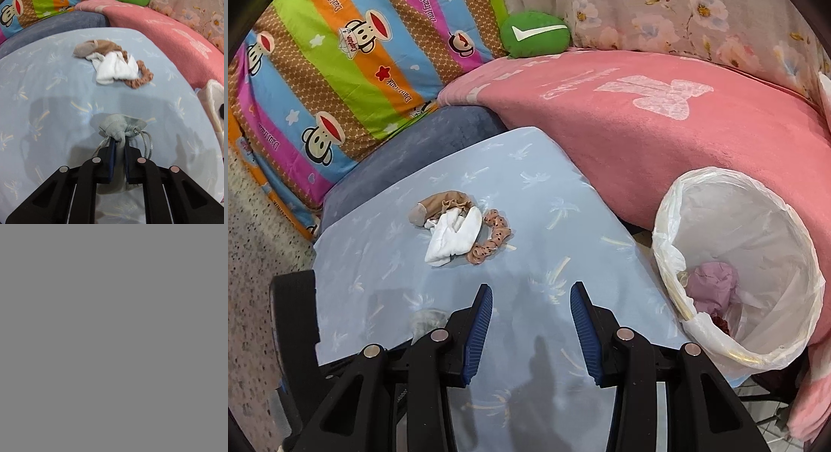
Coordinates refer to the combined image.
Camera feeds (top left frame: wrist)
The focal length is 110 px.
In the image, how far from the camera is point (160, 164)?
134 millimetres

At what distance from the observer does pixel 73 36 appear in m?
0.271

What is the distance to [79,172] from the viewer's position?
0.209ft

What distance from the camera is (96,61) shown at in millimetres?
201

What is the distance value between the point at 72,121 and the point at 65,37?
30.2 centimetres

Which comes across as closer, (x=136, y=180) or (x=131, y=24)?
(x=136, y=180)

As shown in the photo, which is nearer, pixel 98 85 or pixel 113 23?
pixel 98 85

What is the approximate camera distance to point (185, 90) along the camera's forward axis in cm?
20.7

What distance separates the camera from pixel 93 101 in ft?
0.560

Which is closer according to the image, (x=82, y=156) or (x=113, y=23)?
(x=82, y=156)

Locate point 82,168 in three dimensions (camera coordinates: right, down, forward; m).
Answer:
(-0.022, 0.040, 0.067)

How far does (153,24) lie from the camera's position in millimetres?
324

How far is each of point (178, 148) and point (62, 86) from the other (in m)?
0.227

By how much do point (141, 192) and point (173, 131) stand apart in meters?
0.110

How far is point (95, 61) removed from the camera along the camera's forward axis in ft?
0.663

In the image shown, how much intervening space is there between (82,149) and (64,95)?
93 millimetres

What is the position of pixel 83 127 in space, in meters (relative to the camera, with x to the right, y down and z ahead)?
(-0.041, 0.022, 0.150)
